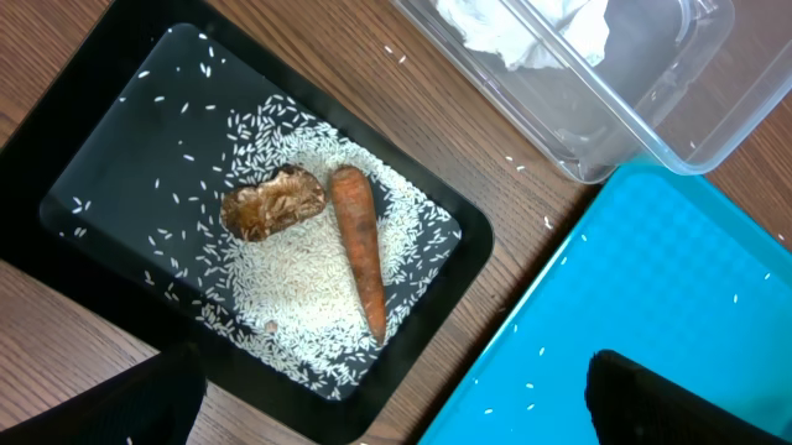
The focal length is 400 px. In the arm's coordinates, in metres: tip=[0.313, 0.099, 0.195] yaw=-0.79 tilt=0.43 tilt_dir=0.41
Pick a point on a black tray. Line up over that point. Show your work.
Black tray: at (100, 161)
Going straight down, the gripper lands at: (352, 258)
Gap right in the image ≈ -0.164 m
Gap up in the image ≈ 0.063 m
Image right, in the arm's axes = (cos(yaw), sin(yaw)) = (cos(-0.79), sin(-0.79)) = (0.704, -0.710)
Image up, in the arm's axes = (-sin(yaw), cos(yaw)) = (0.710, 0.704)
Move = gap right · image right + gap up · image up = -0.164 · (0.704, -0.710) + 0.063 · (0.710, 0.704) = (-0.071, 0.161) m
New position = tip + move = (0.313, 0.099) + (-0.071, 0.161) = (0.242, 0.260) m
Distance to move = √((-0.071)² + 0.161²) = 0.176 m
Lined up before moving (within 0.02 m)? 0.176 ≥ 0.02, so no
